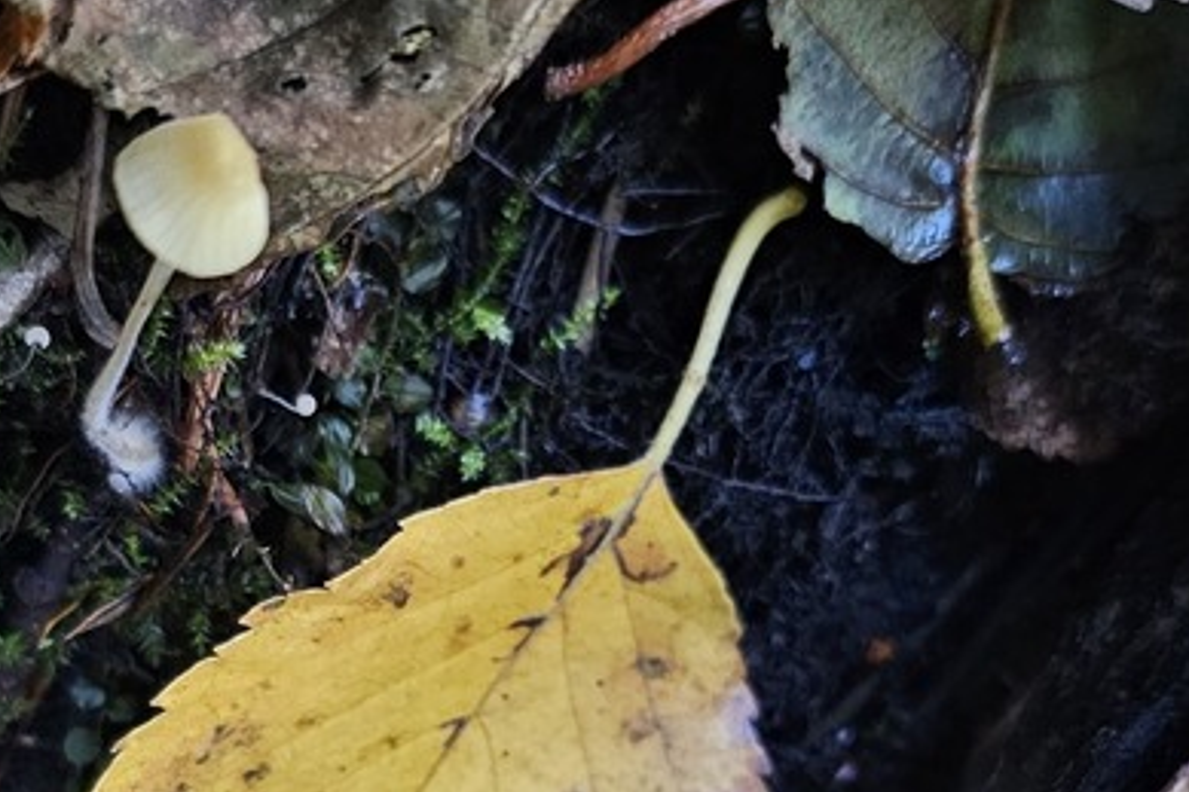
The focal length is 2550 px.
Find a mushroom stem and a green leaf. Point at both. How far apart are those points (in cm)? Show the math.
Mushroom stem: pixel (117, 371), depth: about 12.9 cm
Green leaf: pixel (988, 84), depth: about 13.9 cm
Gap across the image: about 4.9 cm
Depth gap = 13.9 - 12.9 = 1.0 cm
Straight-line distance = sqrt(gap across the image^2 + depth gap^2) = sqrt(4.9^2 + 1.0^2) = 5.0 cm
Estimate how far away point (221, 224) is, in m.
0.12
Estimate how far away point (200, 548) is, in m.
0.15
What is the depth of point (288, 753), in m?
0.14
